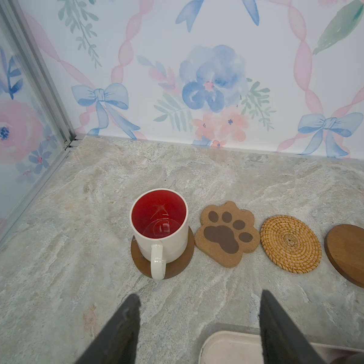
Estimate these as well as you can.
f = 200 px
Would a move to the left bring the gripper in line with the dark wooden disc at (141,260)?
yep
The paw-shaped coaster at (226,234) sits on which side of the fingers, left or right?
right
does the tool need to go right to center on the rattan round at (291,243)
yep
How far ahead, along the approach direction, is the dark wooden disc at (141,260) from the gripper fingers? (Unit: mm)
185 millimetres
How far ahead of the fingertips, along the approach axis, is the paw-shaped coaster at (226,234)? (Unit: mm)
234 millimetres
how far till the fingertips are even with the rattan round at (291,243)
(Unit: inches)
8.8 inches
